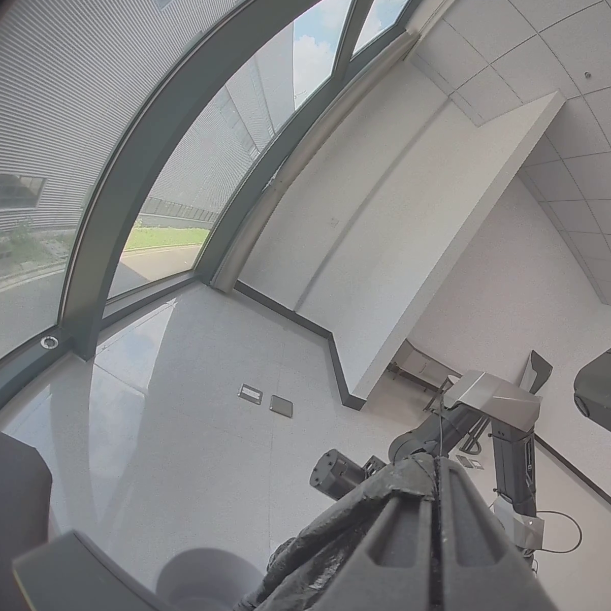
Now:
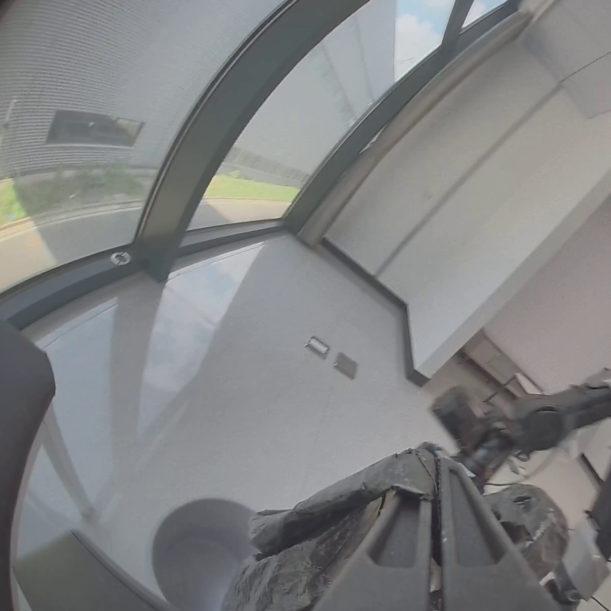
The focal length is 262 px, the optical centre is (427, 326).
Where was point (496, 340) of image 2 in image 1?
[424, 349]
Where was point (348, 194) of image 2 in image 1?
[254, 233]
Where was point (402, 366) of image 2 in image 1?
[337, 394]
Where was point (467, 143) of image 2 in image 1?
[365, 167]
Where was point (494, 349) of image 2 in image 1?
[423, 357]
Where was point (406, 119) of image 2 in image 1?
[303, 151]
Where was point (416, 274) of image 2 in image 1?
[335, 300]
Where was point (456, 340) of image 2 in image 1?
[383, 357]
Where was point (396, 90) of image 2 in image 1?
[294, 121]
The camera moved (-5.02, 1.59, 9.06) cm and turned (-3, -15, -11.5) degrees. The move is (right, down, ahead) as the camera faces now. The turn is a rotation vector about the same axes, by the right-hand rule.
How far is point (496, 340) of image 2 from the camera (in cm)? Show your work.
Match in image 1: (424, 349)
Lens distortion: small
Without the rotation = (424, 349) rotated by (3, 15, 11.5) degrees = (490, 342)
Shift in x = 490 - 496 = -6 px, too small to triangulate
Depth by eye ≈ 293.4 cm
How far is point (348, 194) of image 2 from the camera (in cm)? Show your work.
Match in image 1: (254, 233)
Lens distortion: too large to triangulate
Depth by eye ≈ 198.9 cm
